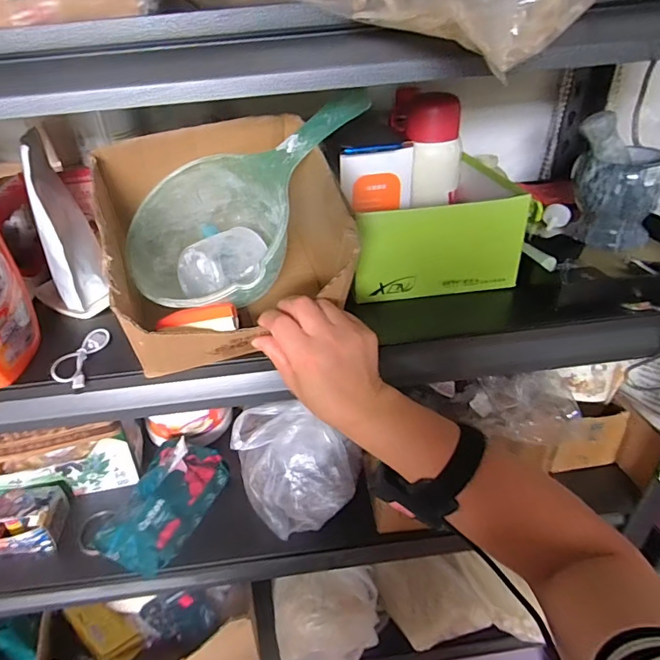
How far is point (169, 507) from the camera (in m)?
0.623
